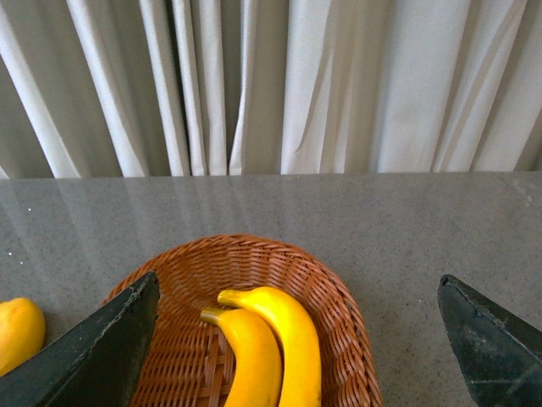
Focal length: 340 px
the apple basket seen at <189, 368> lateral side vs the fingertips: left
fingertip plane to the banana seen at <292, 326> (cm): 13
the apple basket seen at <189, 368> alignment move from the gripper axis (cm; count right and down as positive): [-8, 21]
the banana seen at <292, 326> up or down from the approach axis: down
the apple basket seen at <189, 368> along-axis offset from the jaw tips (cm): 12
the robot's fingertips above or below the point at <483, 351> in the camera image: above
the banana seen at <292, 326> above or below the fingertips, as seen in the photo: below
